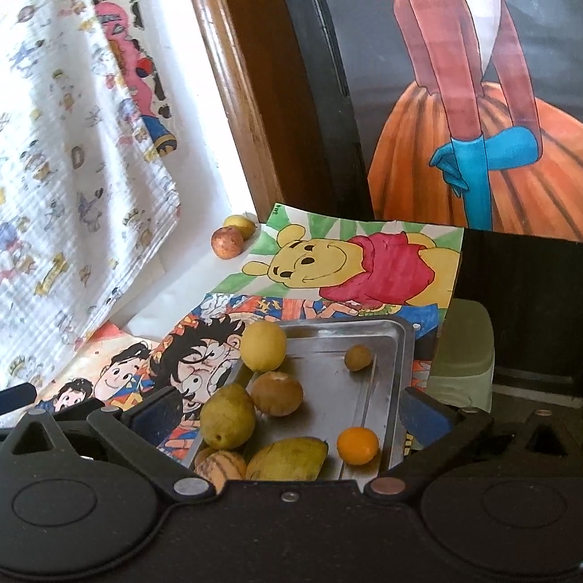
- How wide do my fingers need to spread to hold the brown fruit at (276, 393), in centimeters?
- About 4.8 cm
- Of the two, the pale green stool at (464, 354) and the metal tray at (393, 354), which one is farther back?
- The pale green stool
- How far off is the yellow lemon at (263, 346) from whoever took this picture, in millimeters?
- About 356 mm
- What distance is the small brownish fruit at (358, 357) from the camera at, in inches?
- About 13.0 in
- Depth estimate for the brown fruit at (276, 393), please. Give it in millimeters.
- About 305 mm
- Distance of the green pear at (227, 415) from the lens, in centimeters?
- About 28.4 cm
